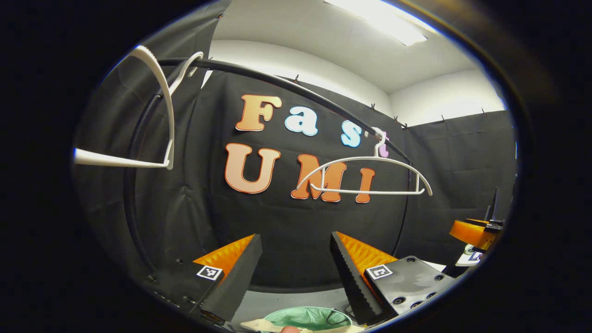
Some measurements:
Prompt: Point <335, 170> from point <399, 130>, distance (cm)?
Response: 92.3 cm.

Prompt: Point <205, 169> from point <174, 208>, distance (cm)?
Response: 33.7 cm.

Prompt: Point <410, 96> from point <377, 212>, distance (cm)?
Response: 230.4 cm.

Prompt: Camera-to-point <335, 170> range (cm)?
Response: 97.2 cm.

